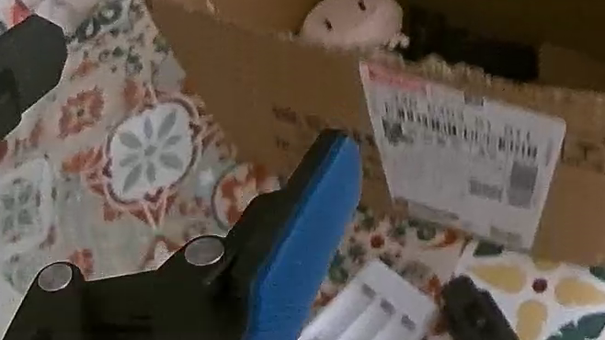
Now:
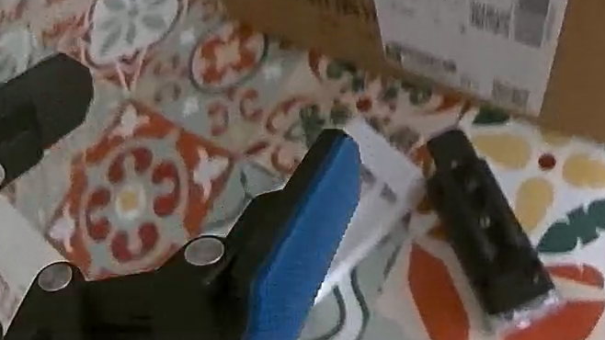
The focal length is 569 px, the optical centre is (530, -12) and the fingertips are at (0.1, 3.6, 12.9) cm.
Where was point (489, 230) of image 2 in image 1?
out of view
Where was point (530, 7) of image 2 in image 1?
[520, 185]
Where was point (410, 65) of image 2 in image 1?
[416, 212]
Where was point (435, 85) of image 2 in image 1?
[439, 226]
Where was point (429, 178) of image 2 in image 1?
[442, 308]
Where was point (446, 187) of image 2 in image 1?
[457, 318]
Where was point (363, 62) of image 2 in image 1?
[373, 205]
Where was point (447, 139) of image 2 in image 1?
[455, 285]
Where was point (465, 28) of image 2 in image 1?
[465, 194]
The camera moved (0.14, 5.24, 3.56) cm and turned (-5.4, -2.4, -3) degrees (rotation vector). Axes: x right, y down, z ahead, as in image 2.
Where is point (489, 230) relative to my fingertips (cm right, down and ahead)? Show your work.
Match in image 1: out of view, so can't triangulate
Depth: about 19.3 cm
Right of the camera: about -1.5 cm
Down from the camera: about 8.8 cm
Offset = (right, down, depth) - fingertips = (-1.5, 8.8, 19.3) - (0.1, 3.6, 12.9) = (-1.6, 5.2, 6.4) cm
Between the fingers? no
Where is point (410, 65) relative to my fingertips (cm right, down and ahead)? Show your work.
Match in image 1: (416, 212)
Lens distortion: too large to triangulate
Depth: about 25.2 cm
Right of the camera = (x - centre x) * depth / focal length = (410 - 530) * 25.2 / 569 = -5.3 cm
Down from the camera = (y - centre y) * depth / focal length = (65 - (-12)) * 25.2 / 569 = 3.4 cm
Offset = (right, down, depth) - fingertips = (-5.3, 3.4, 25.2) - (0.1, 3.6, 12.9) = (-5.4, -0.2, 12.3) cm
Between the fingers? no
